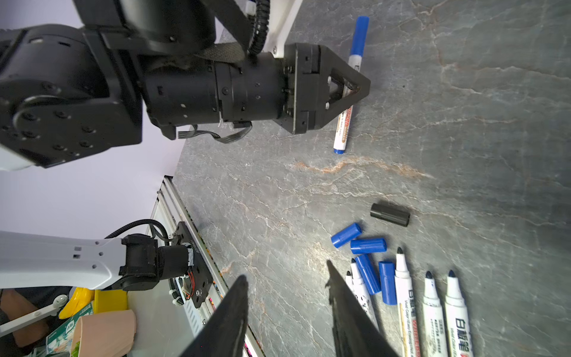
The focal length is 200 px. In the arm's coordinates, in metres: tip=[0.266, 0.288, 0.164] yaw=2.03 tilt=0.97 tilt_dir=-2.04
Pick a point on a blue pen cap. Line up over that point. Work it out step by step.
Blue pen cap: at (363, 263)
Where the gripper would land: (382, 253)
Gap right in the image ≈ -0.016 m
Gap up in the image ≈ -0.010 m
Image right, in the arm's axes = (cos(yaw), sin(yaw)) = (cos(2.03), sin(2.03)) = (-0.443, 0.896)
Image up, in the arm's axes = (-sin(yaw), cos(yaw)) = (-0.896, -0.443)
Move = gap right × image right + gap up × image up = -0.016 × (-0.443, 0.896) + (-0.010) × (-0.896, -0.443) = (0.016, -0.010) m
Goal = tip + move = (0.266, 0.288) + (0.016, -0.010) = (0.282, 0.278) m
Distance to move = √(0.016² + (-0.010)²) = 0.019 m
Lined up already (within 0.02 m)? 0.019 < 0.02, so yes
